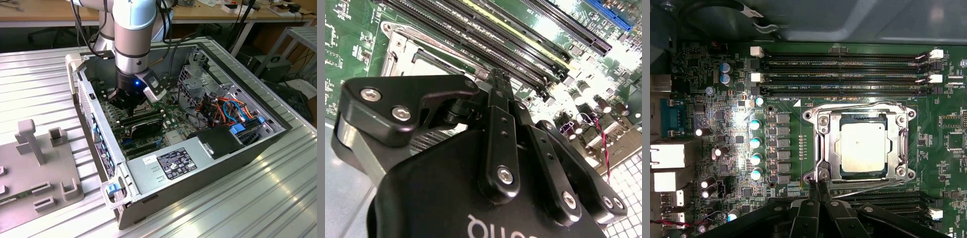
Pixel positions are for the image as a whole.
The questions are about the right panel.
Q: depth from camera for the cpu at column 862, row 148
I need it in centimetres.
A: Roughly 17.0 cm from the viewpoint.
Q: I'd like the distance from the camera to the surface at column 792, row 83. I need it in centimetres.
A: Depth: 17.0 cm.
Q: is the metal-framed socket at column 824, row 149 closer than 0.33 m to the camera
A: Yes
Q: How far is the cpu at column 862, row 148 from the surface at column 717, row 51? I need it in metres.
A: I'd say 0.150 m.
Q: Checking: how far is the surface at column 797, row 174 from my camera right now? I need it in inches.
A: Its depth is about 6.9 in.
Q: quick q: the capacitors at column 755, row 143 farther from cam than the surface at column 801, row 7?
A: Yes
